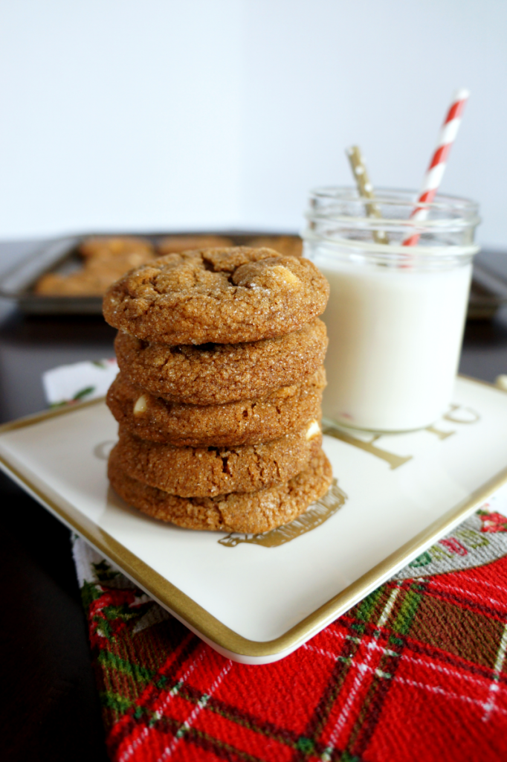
If I'm looking through this camera, how far away is the cookie located at column 216, row 296 in centimetres?

Estimated at 26 cm.

If I'm looking through this camera, how far away is the gold striped straw located at column 366, row 189 in centimetres?

Estimated at 35 cm.

If I'm looking through this camera, how far away is the mason jar located at column 392, row 302 in centimetres?

Estimated at 33 cm.

If I'm looking through this camera, how far away is point column 18, row 438 in centimetres?

Estimated at 33 cm.

If I'm looking through this camera, how far away is the red and white striped straw located at column 438, row 160 in centimetres?

Estimated at 33 cm.

